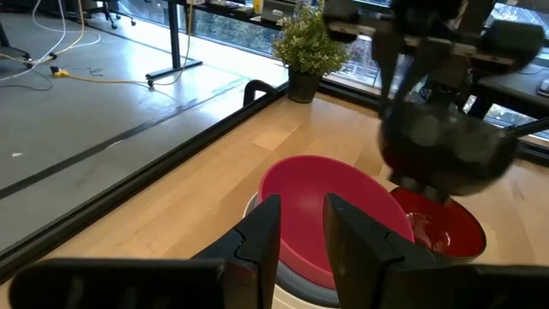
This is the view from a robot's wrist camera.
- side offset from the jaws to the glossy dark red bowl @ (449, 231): right: 20.7 cm
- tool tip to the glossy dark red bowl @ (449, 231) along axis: 20.0 cm
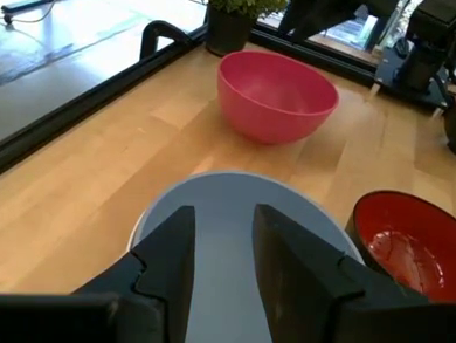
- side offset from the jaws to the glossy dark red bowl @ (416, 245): right: 19.3 cm
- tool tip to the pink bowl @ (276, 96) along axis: 42.2 cm
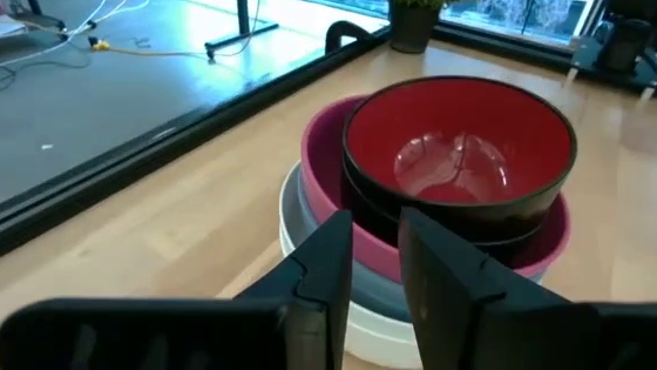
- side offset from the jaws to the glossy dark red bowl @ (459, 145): right: 6.6 cm
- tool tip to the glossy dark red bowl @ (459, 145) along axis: 13.6 cm
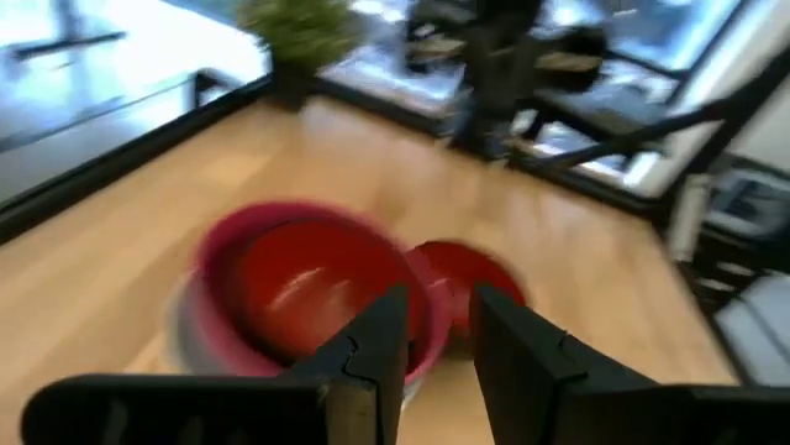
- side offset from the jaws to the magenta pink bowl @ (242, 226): left: 10.5 cm
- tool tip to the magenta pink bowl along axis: 12.9 cm
